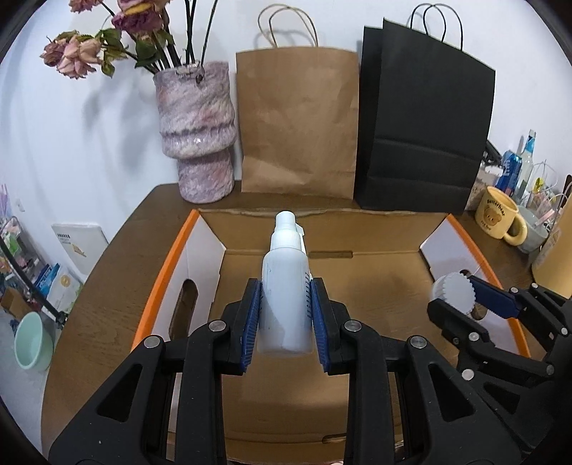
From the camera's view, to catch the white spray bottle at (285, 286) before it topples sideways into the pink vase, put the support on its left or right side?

left

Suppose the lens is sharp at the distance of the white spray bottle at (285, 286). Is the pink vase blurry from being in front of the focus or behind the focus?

behind the focus

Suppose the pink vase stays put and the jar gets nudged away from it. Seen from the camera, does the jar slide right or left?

right

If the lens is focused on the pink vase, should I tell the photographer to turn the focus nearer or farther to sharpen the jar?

nearer

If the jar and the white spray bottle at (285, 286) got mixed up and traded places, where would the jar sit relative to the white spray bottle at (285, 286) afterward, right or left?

left

